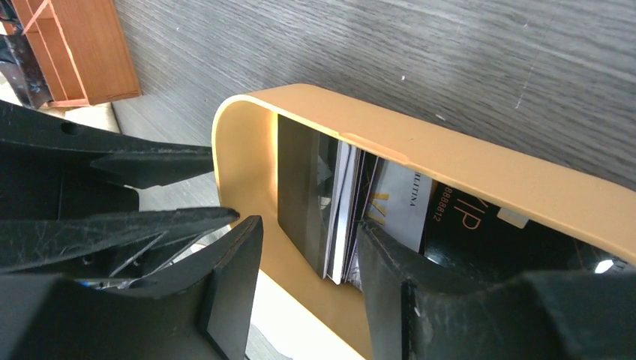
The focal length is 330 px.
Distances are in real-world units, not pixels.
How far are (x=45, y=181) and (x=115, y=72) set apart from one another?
0.592 feet

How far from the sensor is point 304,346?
0.27 meters

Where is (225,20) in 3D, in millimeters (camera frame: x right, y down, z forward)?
(-53, -98, 194)

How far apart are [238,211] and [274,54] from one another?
0.294 ft

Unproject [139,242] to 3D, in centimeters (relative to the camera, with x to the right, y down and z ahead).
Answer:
(-9.6, 3.2, 17.6)

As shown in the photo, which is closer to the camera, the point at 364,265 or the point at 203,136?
the point at 364,265

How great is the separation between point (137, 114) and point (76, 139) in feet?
0.72

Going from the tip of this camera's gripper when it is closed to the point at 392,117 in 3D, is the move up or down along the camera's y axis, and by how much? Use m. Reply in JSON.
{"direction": "up", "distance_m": 0.043}

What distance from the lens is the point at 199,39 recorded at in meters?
0.22

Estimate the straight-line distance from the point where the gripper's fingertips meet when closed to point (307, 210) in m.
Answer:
0.02

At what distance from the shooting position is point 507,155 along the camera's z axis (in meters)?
0.10

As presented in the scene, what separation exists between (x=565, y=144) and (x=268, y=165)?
139mm

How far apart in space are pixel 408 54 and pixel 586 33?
5.4 centimetres

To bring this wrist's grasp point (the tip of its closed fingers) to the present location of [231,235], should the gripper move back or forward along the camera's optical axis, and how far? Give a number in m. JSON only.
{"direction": "back", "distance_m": 0.034}

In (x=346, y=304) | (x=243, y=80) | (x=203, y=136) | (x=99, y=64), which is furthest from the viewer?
(x=99, y=64)

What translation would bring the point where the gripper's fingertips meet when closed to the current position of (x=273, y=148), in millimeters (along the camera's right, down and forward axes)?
(-20, -39, 36)

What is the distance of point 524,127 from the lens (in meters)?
0.11

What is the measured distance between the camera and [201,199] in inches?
12.55

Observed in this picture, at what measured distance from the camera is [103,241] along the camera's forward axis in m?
0.15

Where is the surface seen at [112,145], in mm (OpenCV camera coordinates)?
(-105, -20, 168)

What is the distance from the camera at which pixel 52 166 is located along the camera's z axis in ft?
0.55

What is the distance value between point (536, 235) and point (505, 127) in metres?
0.04

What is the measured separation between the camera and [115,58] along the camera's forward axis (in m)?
0.30

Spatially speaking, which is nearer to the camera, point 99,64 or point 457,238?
point 457,238

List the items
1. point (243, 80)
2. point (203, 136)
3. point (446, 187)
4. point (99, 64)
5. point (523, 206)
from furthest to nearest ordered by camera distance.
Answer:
point (99, 64), point (203, 136), point (243, 80), point (446, 187), point (523, 206)

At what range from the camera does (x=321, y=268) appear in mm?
171

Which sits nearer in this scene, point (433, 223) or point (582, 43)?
point (582, 43)
